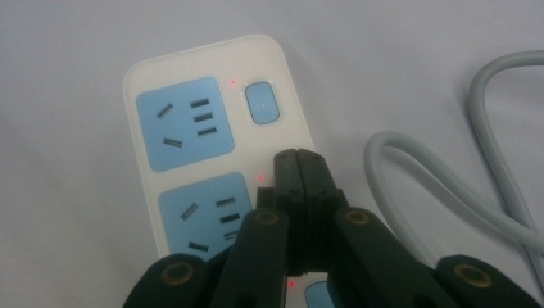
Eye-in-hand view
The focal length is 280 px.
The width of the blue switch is 1 centimetre.
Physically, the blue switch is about 2 centimetres in length.
